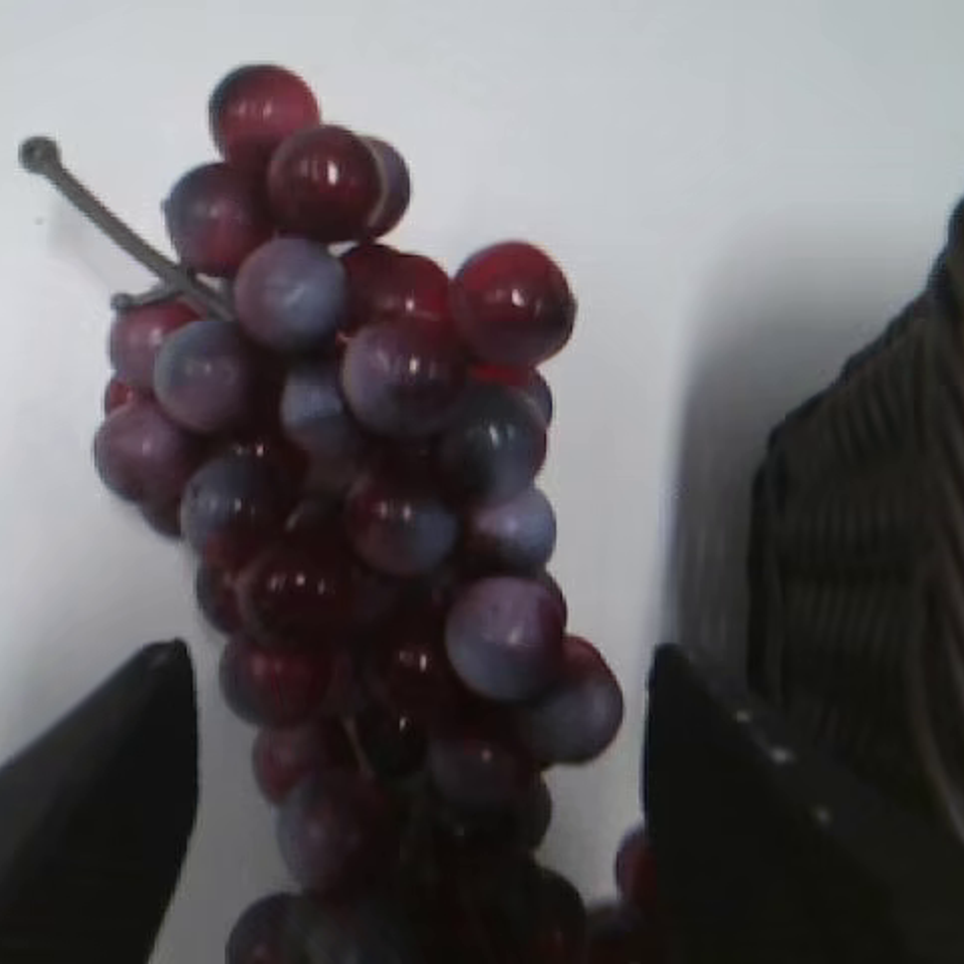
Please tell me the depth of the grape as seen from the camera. Roughly 15.2 centimetres.
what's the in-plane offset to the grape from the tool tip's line Left: 1.0 centimetres and up: 0.6 centimetres.
